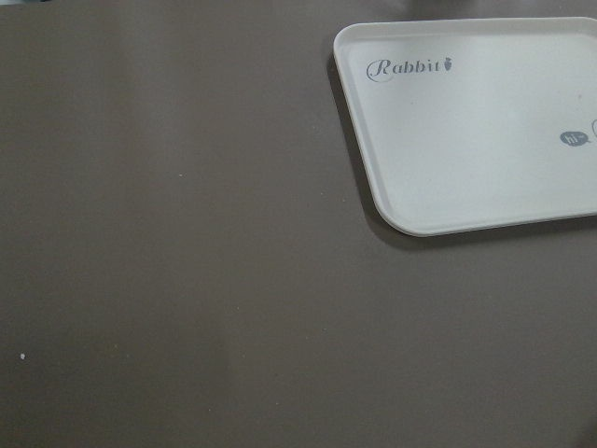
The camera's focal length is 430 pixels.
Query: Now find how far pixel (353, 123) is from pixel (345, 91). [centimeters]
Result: 3.2cm.
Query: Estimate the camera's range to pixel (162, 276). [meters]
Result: 0.298m.
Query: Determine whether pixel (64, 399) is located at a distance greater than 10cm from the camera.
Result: Yes.
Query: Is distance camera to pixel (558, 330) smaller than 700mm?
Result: Yes.
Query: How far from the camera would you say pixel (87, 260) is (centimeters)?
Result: 29.8cm.
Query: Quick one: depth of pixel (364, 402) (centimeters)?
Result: 27.5cm.
